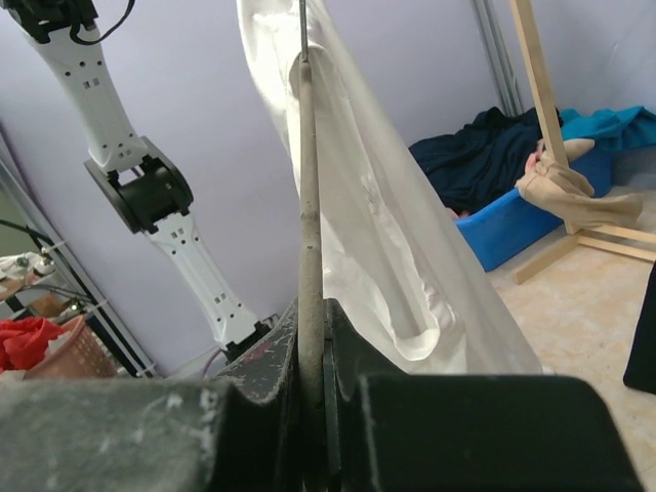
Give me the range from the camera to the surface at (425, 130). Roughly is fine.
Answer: Approximately 37 inches
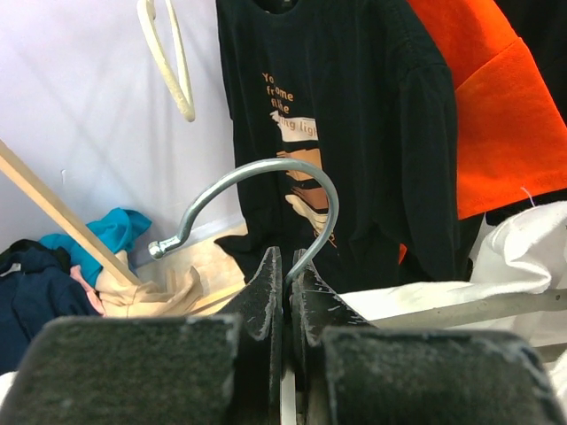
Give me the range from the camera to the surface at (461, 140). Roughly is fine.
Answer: Approximately 12 inches
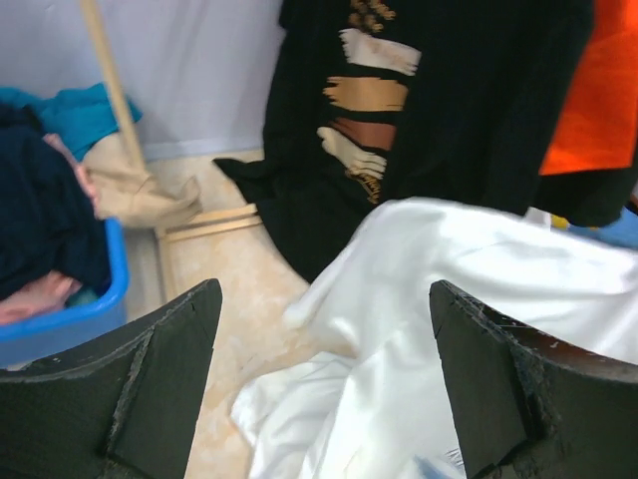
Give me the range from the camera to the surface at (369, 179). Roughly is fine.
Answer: Approximately 23 inches
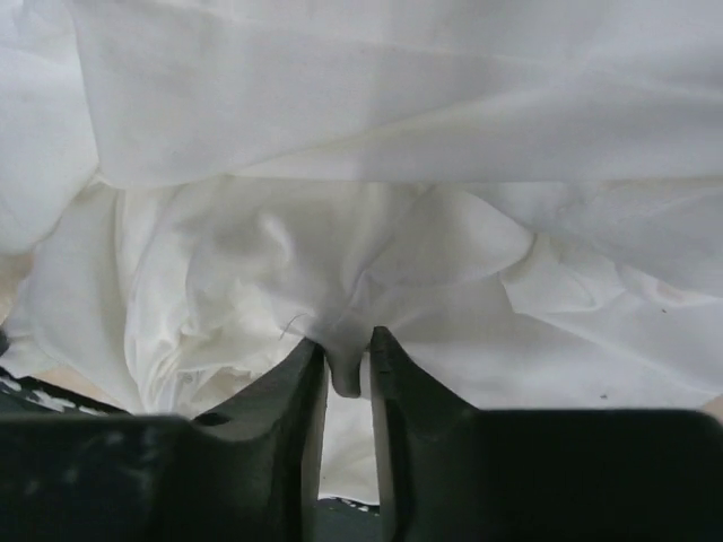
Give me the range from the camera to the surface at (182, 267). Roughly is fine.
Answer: Approximately 6 inches
